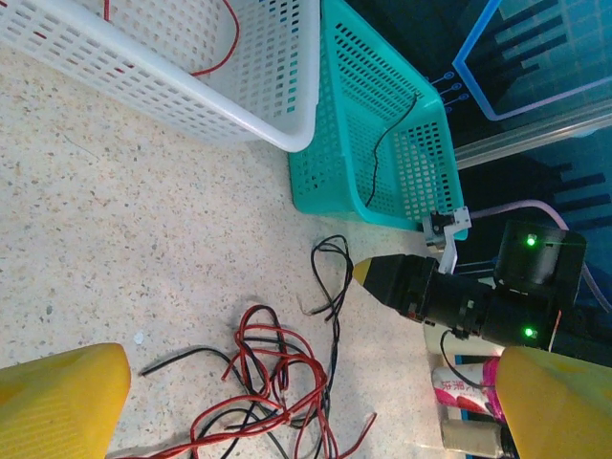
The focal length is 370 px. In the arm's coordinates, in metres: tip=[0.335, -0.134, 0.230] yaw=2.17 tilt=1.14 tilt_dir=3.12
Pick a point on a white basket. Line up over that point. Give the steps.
White basket: at (139, 57)
Where the gripper would land: (30, 365)
Offset right in the image ≈ -0.016 m (as if seen from straight overhead; perspective puts the point's pixel right of the landing spot)
Offset up in the image ≈ 0.160 m
Image right, in the arm's axes = (cos(yaw), sin(yaw)) = (cos(2.17), sin(2.17)) = (-0.564, 0.826)
Image up, in the arm's axes = (-sin(yaw), cos(yaw)) = (-0.826, -0.564)
Move = offset right × image right + offset up × image up = -0.016 × (-0.564, 0.826) + 0.160 × (-0.826, -0.564) = (-0.123, -0.103) m
Goal = tip + move = (0.335, -0.134) + (-0.123, -0.103) = (0.212, -0.237) m
Length of the move = √((-0.123)² + (-0.103)²) = 0.160 m
Lined up before the move (within 0.02 m)? 0.160 ≥ 0.02, so no
